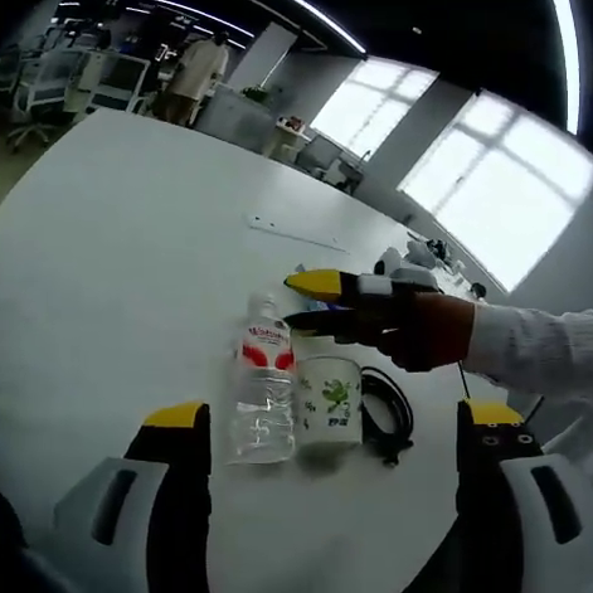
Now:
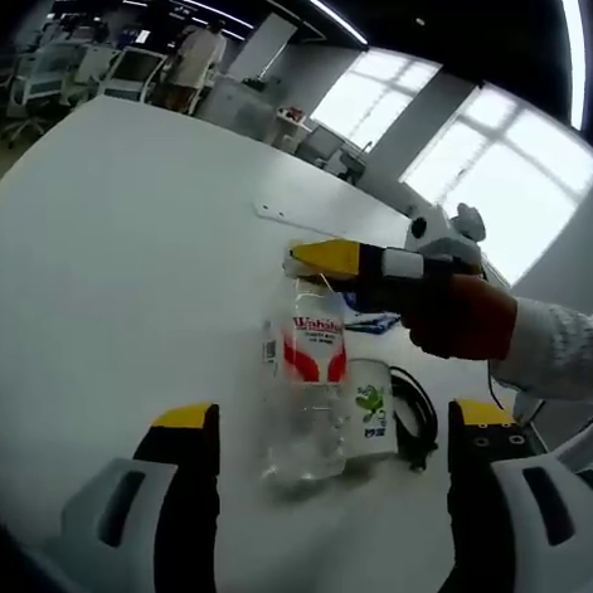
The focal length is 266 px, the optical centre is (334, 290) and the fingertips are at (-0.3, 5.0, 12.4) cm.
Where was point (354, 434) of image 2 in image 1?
[318, 423]
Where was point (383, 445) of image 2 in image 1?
[346, 434]
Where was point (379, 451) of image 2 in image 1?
[342, 440]
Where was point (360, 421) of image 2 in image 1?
[325, 411]
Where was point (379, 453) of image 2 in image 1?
[342, 442]
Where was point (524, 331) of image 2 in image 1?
[487, 332]
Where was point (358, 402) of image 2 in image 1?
[324, 394]
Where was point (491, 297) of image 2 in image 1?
[448, 308]
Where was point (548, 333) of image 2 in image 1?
[511, 333]
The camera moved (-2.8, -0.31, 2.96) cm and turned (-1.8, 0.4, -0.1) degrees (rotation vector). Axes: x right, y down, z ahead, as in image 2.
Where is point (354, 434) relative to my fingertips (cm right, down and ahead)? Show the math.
In image 1: (318, 423)
Lens distortion: too large to triangulate
Depth ≈ 17.3 cm
Right of the camera ≈ 1.5 cm
Down from the camera ≈ 10.6 cm
From the fingertips = (right, down, depth) − fingertips = (1.5, 10.6, 17.3) − (-0.3, 5.0, 12.4) = (1.8, 5.6, 4.9) cm
Between the fingers? no
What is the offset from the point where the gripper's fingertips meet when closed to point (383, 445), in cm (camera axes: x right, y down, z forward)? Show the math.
In image 1: (346, 434)
Lens distortion: too large to triangulate
Depth ≈ 16.9 cm
Right of the camera ≈ 3.6 cm
Down from the camera ≈ 11.4 cm
From the fingertips = (right, down, depth) − fingertips = (3.6, 11.4, 16.9) − (-0.3, 5.0, 12.4) = (3.9, 6.4, 4.5) cm
Between the fingers? no
